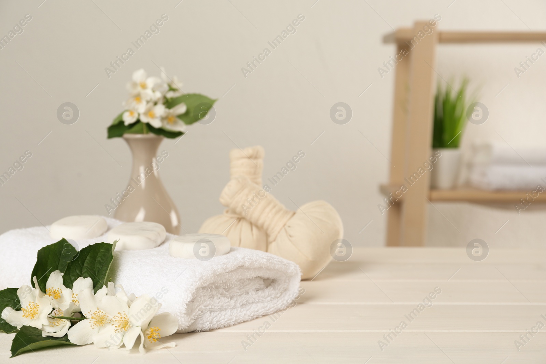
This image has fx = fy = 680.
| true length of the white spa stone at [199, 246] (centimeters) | 6.3 |
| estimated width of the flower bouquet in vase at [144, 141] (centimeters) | 14.0 |
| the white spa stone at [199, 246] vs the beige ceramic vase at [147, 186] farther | beige ceramic vase |
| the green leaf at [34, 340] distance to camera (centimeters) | 60.6 |
